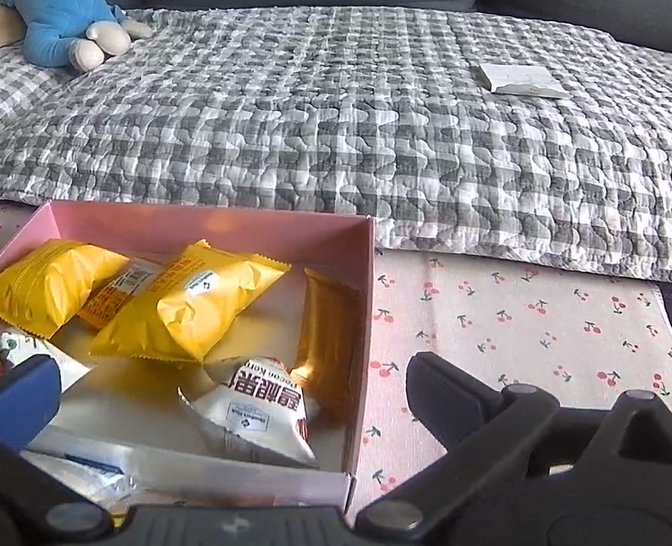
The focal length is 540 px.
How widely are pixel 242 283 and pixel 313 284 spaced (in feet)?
0.152

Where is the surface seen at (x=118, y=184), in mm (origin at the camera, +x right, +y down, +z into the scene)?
(-185, -76, 435)

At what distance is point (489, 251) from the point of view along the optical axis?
39.2 cm

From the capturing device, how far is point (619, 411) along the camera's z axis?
0.082m

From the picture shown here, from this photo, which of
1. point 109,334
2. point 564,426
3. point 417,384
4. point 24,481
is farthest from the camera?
point 109,334

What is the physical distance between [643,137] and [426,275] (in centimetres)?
25.4

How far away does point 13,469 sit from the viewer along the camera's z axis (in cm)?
6.0

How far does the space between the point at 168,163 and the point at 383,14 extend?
46.2 cm

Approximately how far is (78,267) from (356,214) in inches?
7.60

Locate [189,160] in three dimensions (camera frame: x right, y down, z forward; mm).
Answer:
(-122, -95, 436)

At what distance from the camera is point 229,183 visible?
1.398 ft

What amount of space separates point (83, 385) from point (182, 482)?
4.24 inches

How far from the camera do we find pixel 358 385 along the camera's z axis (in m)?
0.271

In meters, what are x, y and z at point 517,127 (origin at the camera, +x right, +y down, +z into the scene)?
(0.156, -0.117, 0.428)

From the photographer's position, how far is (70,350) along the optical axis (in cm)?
32.1

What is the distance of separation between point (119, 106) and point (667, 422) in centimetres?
51.9

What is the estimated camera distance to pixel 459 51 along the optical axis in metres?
0.603

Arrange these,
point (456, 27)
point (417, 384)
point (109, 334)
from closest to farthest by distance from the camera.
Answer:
point (417, 384), point (109, 334), point (456, 27)

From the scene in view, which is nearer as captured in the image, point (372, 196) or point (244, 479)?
point (244, 479)

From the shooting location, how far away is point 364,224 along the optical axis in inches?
14.76

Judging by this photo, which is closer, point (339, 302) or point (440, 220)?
point (339, 302)

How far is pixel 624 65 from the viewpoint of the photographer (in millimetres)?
631

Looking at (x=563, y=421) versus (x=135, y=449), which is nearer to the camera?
(x=563, y=421)
